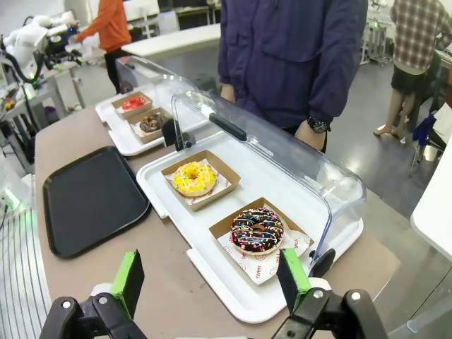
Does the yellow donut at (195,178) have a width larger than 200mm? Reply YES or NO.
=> NO
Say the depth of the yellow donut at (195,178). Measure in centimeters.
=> It's 56.5cm away.
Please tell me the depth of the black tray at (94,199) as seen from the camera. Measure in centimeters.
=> The camera is 57.2cm from the black tray at (94,199).
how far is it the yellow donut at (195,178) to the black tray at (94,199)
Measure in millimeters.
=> That's roughly 260mm.
